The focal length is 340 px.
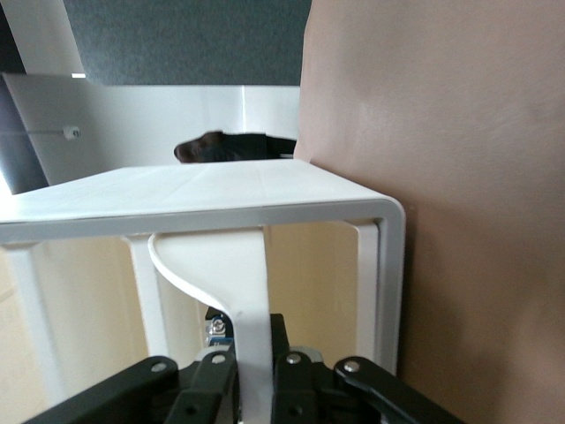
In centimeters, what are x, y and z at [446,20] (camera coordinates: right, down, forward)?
(7.9, -9.6, 16.7)

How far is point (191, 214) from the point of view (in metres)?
0.185

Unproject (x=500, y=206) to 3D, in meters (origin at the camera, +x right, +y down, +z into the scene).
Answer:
(0.086, -0.004, 0.135)

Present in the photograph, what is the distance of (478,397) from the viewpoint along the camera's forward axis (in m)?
0.153

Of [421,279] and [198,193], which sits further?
[198,193]

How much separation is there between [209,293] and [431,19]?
17.9cm

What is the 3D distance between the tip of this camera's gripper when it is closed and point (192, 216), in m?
0.076

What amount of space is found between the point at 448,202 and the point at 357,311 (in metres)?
0.096

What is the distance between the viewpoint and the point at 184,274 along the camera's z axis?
0.156 meters

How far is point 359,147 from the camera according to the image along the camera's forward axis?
301mm

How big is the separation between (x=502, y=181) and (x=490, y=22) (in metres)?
0.065

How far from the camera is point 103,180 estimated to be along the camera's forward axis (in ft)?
1.092

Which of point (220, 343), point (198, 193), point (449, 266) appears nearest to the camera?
point (220, 343)

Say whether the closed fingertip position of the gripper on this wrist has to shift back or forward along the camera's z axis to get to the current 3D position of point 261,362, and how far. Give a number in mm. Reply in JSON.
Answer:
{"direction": "back", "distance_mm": 38}

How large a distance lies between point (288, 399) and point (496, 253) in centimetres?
10.3

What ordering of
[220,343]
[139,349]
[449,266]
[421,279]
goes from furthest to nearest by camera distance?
[139,349], [421,279], [449,266], [220,343]

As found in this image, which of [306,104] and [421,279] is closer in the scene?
[421,279]

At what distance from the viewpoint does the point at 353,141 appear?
317 mm

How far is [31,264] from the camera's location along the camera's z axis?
0.191m

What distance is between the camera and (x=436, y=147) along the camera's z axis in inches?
7.06

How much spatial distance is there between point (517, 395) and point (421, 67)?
0.165 metres

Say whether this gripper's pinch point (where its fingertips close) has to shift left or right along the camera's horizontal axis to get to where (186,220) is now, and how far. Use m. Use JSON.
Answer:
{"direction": "left", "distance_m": 0.043}

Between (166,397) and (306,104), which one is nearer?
(166,397)

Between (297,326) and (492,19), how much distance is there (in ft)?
0.882

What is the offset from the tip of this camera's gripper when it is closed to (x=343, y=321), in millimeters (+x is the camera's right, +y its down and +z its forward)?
(54, 17, 92)

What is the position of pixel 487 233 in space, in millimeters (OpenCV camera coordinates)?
(85, 8, 143)

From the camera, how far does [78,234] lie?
0.183m
